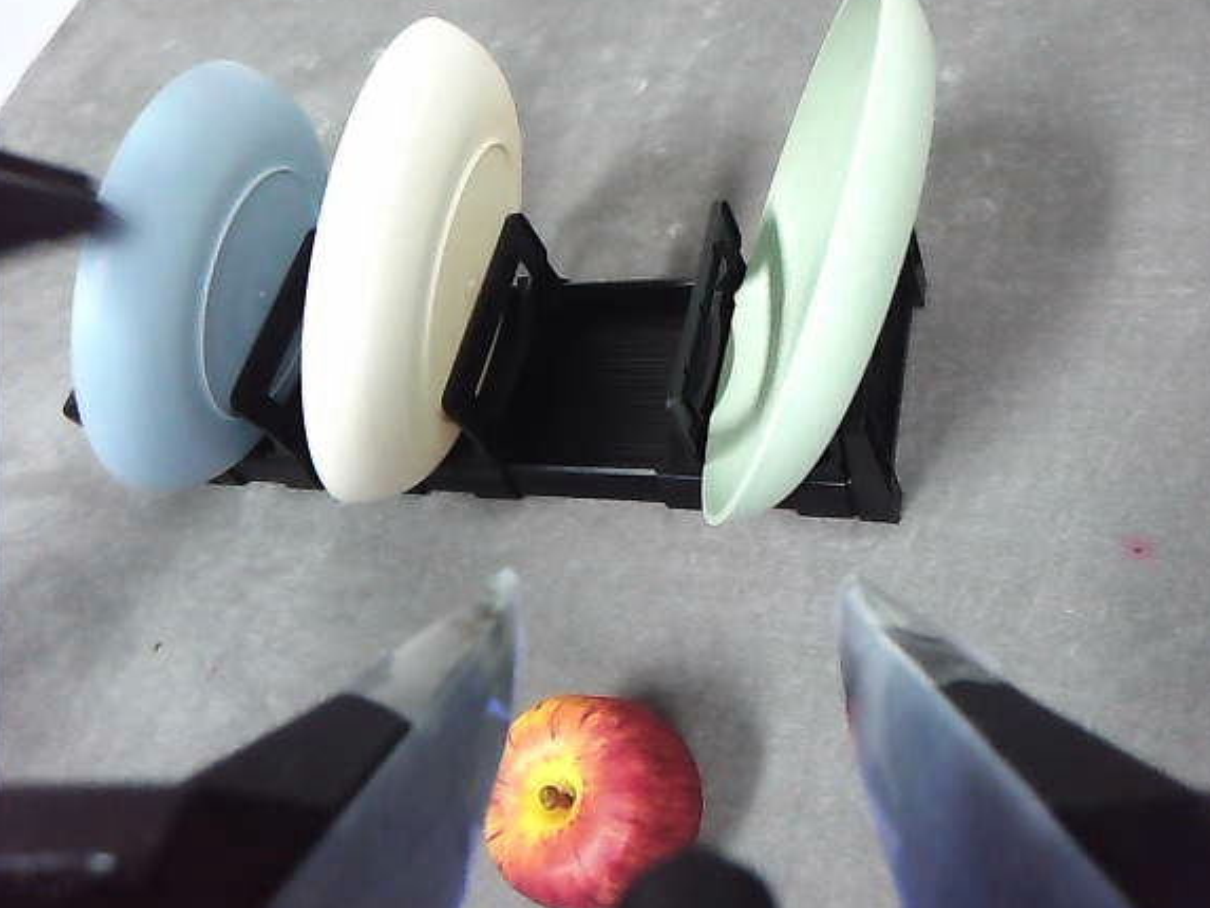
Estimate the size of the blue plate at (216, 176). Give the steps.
Actual span ≈ 18.0 cm
Edge pixels: (135, 483), (242, 68)
Apparent span = √((242 - 135)² + (483 - 68)²) = 429 px
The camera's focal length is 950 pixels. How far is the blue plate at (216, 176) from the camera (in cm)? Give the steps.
Distance = focal length × actual span / apparent span = 950 × 18.0 / 429 = 39.9 cm
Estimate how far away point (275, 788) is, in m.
0.069
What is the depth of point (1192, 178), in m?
0.413
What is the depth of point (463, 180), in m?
0.347
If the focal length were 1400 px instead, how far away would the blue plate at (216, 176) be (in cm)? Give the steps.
Distance = focal length × actual span / apparent span = 1400 × 18.0 / 429 = 58.7 cm
